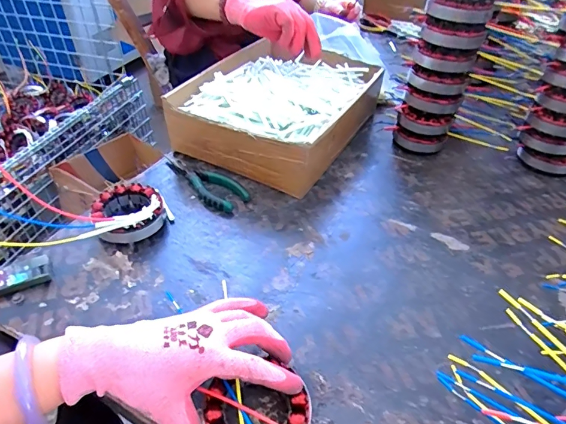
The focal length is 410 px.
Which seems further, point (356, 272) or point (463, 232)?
point (463, 232)

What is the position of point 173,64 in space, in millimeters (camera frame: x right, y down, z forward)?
(-290, -391, 1088)

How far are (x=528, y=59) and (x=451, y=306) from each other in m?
0.406

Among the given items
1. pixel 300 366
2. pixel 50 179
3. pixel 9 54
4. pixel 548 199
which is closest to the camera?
pixel 300 366

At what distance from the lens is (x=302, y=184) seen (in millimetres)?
560

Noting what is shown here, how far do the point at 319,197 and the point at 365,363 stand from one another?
252 millimetres

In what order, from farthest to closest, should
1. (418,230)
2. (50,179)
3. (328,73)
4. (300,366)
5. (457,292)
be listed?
(50,179) > (328,73) > (418,230) > (457,292) > (300,366)

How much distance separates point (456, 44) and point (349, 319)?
404 mm

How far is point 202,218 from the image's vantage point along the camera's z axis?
0.537 m

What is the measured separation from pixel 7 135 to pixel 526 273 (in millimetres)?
1238

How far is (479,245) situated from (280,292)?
0.882 ft

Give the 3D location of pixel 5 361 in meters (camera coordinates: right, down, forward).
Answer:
(-0.197, 0.106, 0.291)

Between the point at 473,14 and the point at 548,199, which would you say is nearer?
the point at 473,14

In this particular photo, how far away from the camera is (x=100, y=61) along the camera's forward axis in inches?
51.22

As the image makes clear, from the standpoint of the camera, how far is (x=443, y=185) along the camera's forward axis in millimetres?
616

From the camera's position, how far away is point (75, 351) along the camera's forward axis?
0.290 meters

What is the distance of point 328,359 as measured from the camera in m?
0.399

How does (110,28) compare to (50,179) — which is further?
(110,28)

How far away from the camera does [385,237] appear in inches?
20.83

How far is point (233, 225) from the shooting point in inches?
20.87

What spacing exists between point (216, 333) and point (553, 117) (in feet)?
1.891

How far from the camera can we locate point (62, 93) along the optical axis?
4.502ft

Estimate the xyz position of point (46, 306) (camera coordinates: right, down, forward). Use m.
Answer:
(-0.248, 0.099, 0.430)
